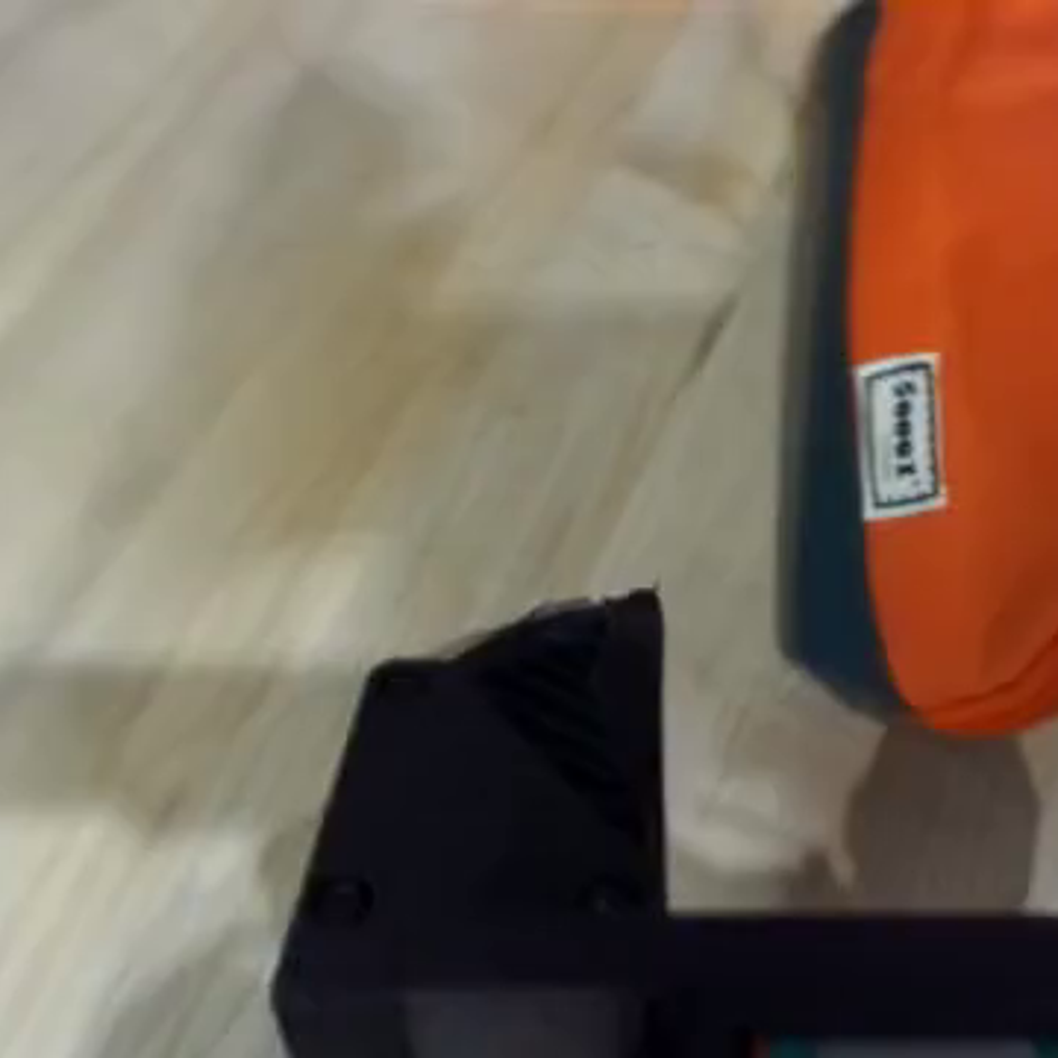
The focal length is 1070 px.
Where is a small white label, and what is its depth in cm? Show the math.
Location: (900, 442)
Edges: (895, 358), (905, 516)
Apparent size = √((905 - 895)² + (516 - 358)²) = 158 px
Real size ≈ 3.7 cm
Depth = focal length × real size / apparent size = 1070 × 3.7 / 158 = 25.1 cm
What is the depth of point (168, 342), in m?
0.242
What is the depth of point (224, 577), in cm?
23.3
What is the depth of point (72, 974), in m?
0.208
